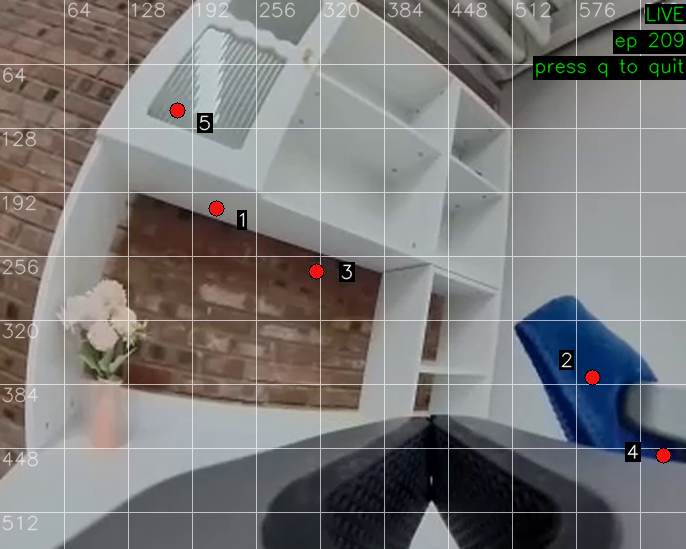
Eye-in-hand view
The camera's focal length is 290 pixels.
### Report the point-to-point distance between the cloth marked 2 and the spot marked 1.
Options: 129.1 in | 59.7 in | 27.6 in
27.6 in

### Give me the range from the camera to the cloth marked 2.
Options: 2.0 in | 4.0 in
4.0 in

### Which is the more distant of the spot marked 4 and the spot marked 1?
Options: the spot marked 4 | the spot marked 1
the spot marked 1

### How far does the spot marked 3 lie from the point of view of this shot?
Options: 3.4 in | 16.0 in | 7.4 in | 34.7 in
34.7 in

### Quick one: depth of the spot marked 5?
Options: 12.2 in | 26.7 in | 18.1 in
18.1 in

